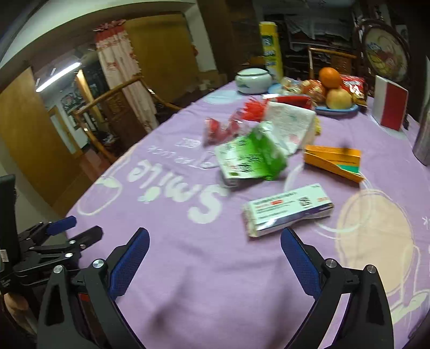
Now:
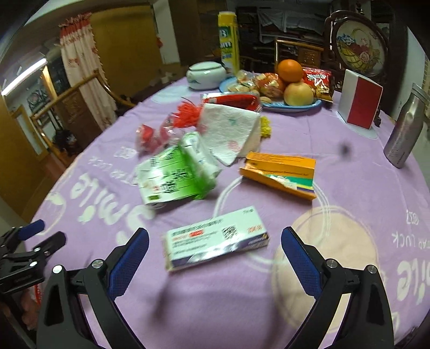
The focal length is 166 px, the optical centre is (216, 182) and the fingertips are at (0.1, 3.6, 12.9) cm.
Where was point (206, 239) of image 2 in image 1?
[286, 206]
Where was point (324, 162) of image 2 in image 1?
[366, 156]
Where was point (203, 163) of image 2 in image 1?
[278, 146]
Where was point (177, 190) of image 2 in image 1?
[252, 170]
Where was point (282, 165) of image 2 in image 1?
[335, 154]
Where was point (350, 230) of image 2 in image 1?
[391, 210]
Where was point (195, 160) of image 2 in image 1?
[272, 143]
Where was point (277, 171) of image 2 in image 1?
[331, 160]
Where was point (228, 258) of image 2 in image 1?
[300, 226]
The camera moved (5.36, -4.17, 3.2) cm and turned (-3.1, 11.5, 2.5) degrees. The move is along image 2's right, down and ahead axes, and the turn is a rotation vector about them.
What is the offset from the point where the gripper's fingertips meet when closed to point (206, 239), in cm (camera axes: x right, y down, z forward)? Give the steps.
Same point in image 1: (286, 206)
Lens distortion: small
Without the rotation = (286, 206) rotated by (3.1, -11.5, -2.5) degrees = (250, 194)
Disparity in y = 194 - 239 = -45 px
Pixels from centre = 194 - 182 = 12 px
Depth = (focal length · move down - pixels from centre · move ahead) / disparity = (166 · (-4.17) - 12 · 3.2) / (-45) = (-692.22 - 38.4) / (-45) = -730.62 / (-45) = 16.2 cm
Right of the camera ≈ -1.0 cm
Down from the camera ≈ 5.8 cm
Offset = (right, down, depth) - fingertips = (-1.0, 5.8, 16.2) - (0.1, 3.6, 12.9) = (-1.1, 2.2, 3.3) cm
If I closed now, would that point be between the fingertips? no
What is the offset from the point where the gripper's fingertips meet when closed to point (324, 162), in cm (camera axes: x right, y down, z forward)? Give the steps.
Same point in image 1: (366, 156)
Lens distortion: too large to triangulate
Depth ≈ 23.6 cm
Right of the camera ≈ 18.5 cm
Down from the camera ≈ -3.5 cm
Offset = (right, down, depth) - fingertips = (18.5, -3.5, 23.6) - (0.1, 3.6, 12.9) = (18.4, -7.1, 10.7) cm
If I closed now, would that point be between the fingertips? no
